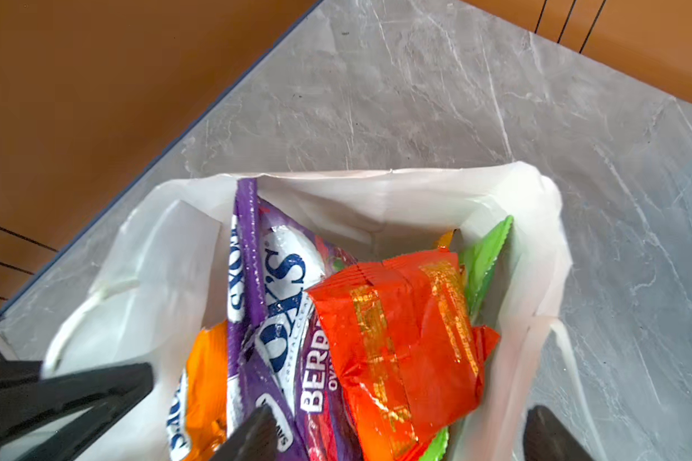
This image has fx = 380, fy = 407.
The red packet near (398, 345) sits 7.2 cm from the gripper's fingertips.
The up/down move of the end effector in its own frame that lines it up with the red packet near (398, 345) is 3.7 cm down.
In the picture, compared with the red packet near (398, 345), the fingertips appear lower.
